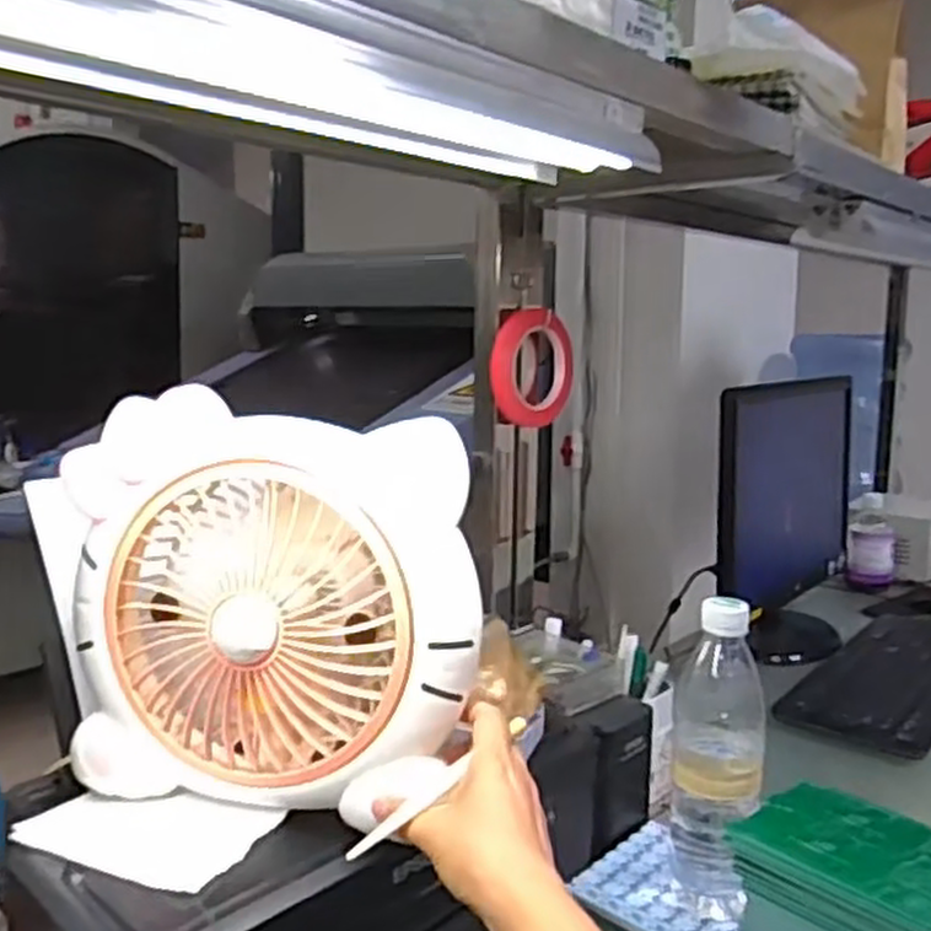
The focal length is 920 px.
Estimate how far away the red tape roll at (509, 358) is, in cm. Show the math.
Opposite edges: (532, 306), (532, 429)
True span ≈ 12.0 cm
Apparent span = 429 - 306 = 123 px
Distance from the camera = focal length * true span / apparent span = 920 * 12.0 / 123 = 89.8 cm
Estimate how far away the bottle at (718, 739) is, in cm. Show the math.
Opposite edges: (726, 597), (708, 918)
True span ≈ 22.7 cm
Apparent span = sqrt((726 - 708)^2 + (918 - 597)^2) = 322 px
Distance from the camera = focal length * true span / apparent span = 920 * 22.7 / 322 = 64.9 cm
